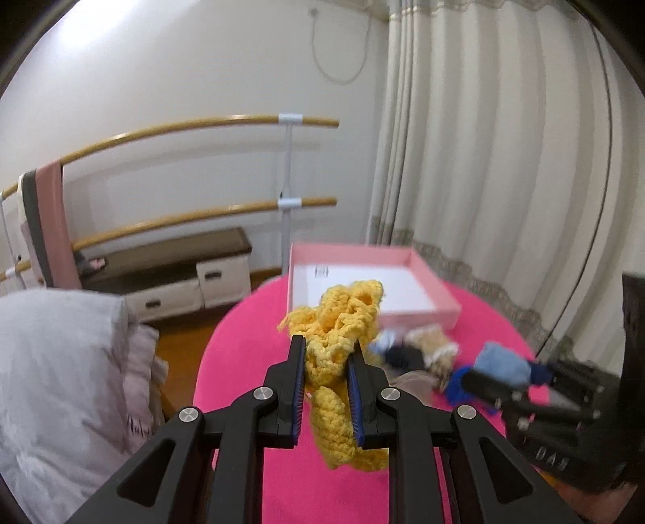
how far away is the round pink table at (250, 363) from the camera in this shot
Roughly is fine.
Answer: about 34 cm
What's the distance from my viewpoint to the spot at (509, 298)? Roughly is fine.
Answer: about 118 cm
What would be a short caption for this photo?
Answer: Robot gripper holding yellow knitted cloth
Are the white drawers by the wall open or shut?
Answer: The white drawers are shut.
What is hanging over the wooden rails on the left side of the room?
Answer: pink and dark striped fabric
